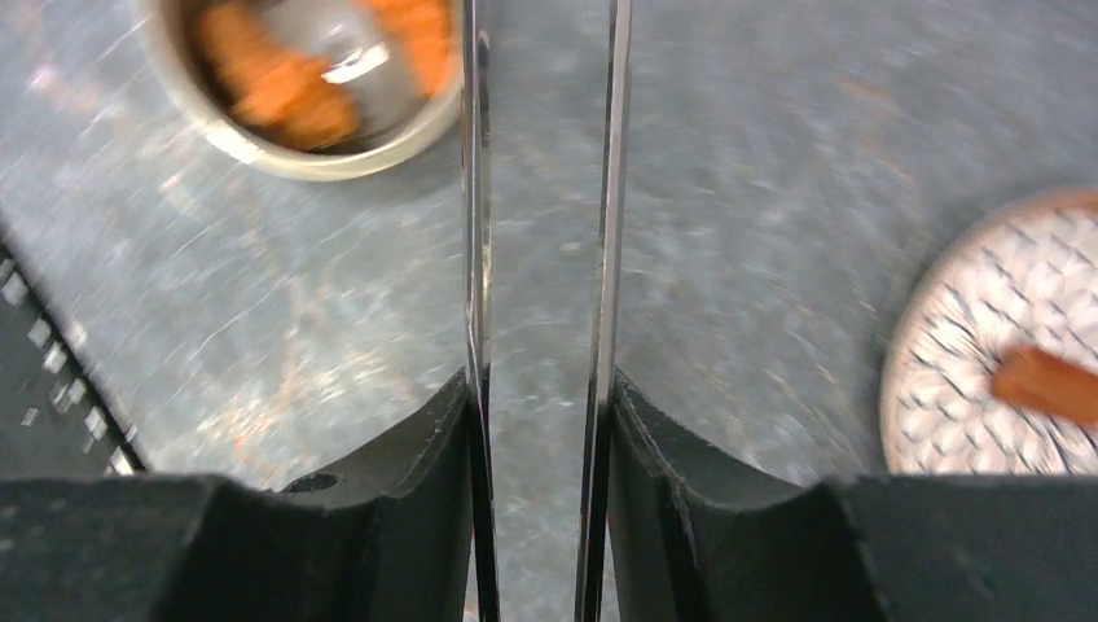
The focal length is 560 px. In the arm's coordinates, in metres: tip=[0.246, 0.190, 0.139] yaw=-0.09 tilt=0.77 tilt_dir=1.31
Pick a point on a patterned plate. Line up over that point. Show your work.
Patterned plate: pixel (1008, 290)
Where the gripper would land: (498, 314)
Offset right in the picture ≈ 0.280 m
Offset up in the picture ≈ 0.010 m
Picture right, in the arm's axes = (cos(yaw), sin(yaw)) = (cos(-0.09), sin(-0.09)) = (0.996, -0.090)
Picture up, in the arm's axes = (-sin(yaw), cos(yaw)) = (0.090, 0.996)
Move = offset right × picture right + offset up × picture up = 0.280 × (0.996, -0.090) + 0.010 × (0.090, 0.996) = (0.280, -0.015) m
Goal = tip + move = (0.246, 0.190) + (0.280, -0.015) = (0.526, 0.175) m
Distance to move = √(0.280² + (-0.015)²) = 0.280 m
Lined up before moving (within 0.02 m)? 0.280 ≥ 0.02, so no
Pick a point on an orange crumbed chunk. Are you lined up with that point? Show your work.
Orange crumbed chunk: pixel (288, 100)
Where the gripper would land: (498, 314)
Offset right in the picture ≈ -0.081 m
Offset up in the picture ≈ 0.087 m
Picture right, in the arm's axes = (cos(yaw), sin(yaw)) = (cos(-0.09), sin(-0.09)) = (0.996, -0.090)
Picture up, in the arm's axes = (-sin(yaw), cos(yaw)) = (0.090, 0.996)
Move = offset right × picture right + offset up × picture up = -0.081 × (0.996, -0.090) + 0.087 × (0.090, 0.996) = (-0.073, 0.094) m
Goal = tip + move = (0.246, 0.190) + (-0.073, 0.094) = (0.173, 0.284) m
Distance to move = √((-0.073)² + 0.094²) = 0.119 m
Lined up (within 0.02 m)? 0.119 ≥ 0.02, so no
